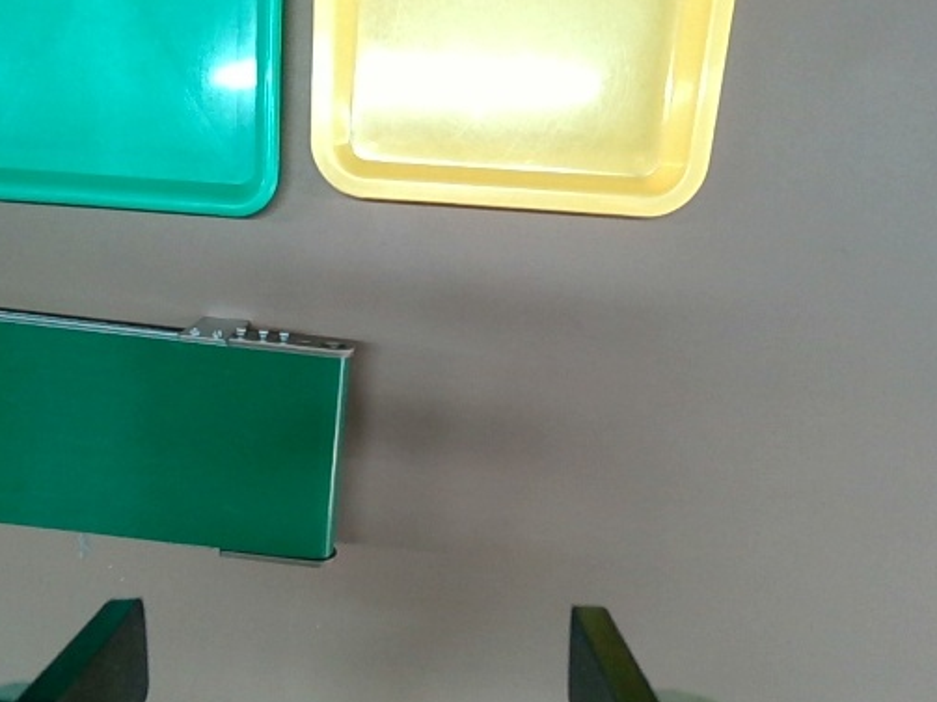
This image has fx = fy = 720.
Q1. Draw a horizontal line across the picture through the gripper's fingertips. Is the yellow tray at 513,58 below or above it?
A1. above

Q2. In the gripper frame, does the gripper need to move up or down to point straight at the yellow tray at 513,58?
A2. up

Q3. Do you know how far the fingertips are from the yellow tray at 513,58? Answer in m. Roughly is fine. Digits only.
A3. 0.42

